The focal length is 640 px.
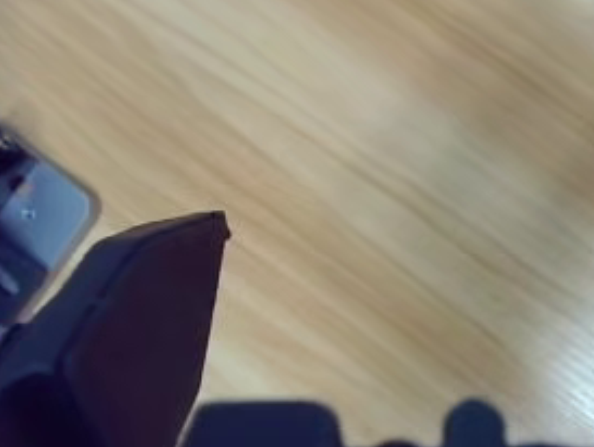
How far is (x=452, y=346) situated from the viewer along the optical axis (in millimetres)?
302

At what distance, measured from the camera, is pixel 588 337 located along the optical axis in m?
0.280

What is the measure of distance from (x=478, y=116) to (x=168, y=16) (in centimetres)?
17.2

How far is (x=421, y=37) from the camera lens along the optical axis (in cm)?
32.2

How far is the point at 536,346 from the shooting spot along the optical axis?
28.8cm

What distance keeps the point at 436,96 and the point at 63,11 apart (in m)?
0.206

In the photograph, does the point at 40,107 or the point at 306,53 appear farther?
the point at 40,107

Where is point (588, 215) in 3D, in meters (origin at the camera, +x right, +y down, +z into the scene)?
(0.136, -0.004, 0.285)

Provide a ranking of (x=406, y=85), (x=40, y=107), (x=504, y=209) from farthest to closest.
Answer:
(x=40, y=107) → (x=406, y=85) → (x=504, y=209)

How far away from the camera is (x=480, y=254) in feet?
0.988

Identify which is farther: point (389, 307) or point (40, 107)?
point (40, 107)

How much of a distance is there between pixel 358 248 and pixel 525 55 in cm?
12.6

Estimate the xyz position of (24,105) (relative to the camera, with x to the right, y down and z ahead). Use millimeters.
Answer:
(-139, -62, 392)

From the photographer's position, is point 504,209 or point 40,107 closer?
point 504,209

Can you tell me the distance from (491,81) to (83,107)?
8.41 inches

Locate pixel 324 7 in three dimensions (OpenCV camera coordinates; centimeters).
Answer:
(1.4, -11.0, 34.1)

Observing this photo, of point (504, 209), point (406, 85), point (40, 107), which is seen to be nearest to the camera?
point (504, 209)

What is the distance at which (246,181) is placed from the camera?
13.60 inches

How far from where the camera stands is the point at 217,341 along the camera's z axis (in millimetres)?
342

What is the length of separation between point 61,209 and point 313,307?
138 millimetres

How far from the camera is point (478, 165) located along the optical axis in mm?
306

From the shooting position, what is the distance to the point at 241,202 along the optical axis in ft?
1.132

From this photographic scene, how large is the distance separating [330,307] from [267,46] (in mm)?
137
